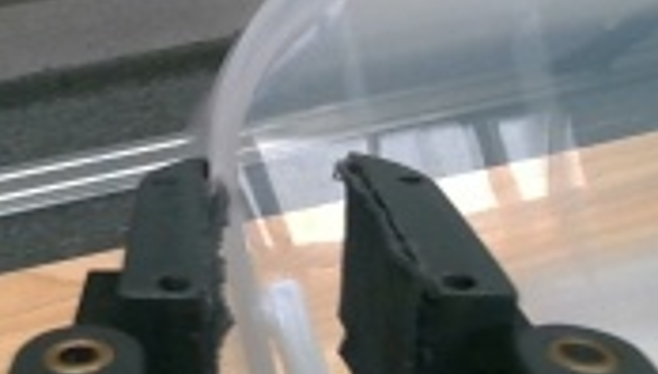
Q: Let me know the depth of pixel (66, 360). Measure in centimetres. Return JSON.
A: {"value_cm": 6.9}
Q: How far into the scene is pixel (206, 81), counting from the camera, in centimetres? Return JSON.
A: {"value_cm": 134.2}
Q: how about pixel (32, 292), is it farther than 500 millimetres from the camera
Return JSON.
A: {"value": false}
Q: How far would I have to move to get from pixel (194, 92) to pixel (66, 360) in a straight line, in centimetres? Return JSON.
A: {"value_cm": 127.8}
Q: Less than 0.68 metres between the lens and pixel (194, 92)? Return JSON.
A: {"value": false}
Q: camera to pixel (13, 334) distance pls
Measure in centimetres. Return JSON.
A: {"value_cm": 31.5}
